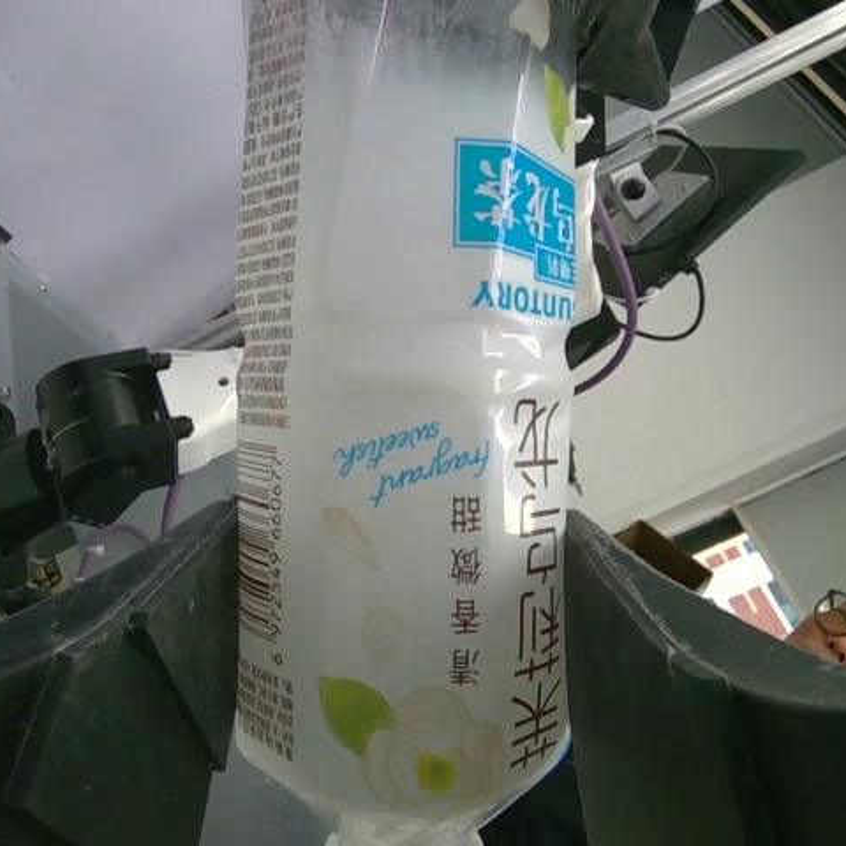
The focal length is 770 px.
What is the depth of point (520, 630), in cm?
12.1
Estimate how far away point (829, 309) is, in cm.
247.0
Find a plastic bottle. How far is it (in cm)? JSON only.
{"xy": [409, 238], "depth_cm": 11.5}
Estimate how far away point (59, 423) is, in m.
0.424
